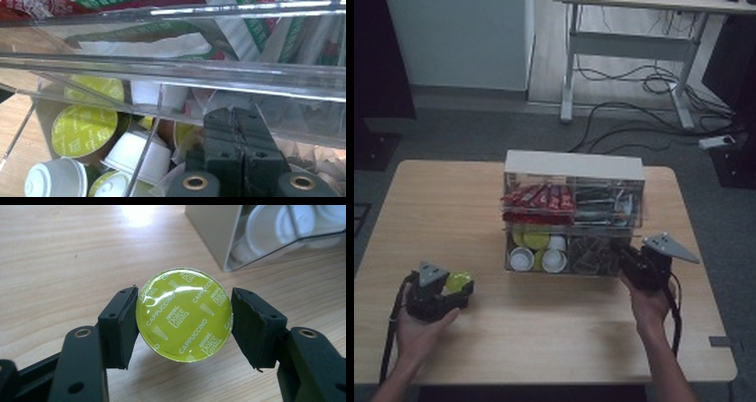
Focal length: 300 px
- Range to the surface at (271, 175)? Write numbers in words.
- Eight centimetres
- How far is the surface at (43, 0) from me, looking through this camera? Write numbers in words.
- Thirteen centimetres
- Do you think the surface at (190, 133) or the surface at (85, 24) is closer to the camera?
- The surface at (85, 24)
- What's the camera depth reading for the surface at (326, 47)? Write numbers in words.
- Eleven centimetres
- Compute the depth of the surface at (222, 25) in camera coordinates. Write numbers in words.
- Ten centimetres
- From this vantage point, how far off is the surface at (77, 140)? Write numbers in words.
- Twenty-three centimetres
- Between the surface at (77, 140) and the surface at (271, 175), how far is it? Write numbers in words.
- Eighteen centimetres
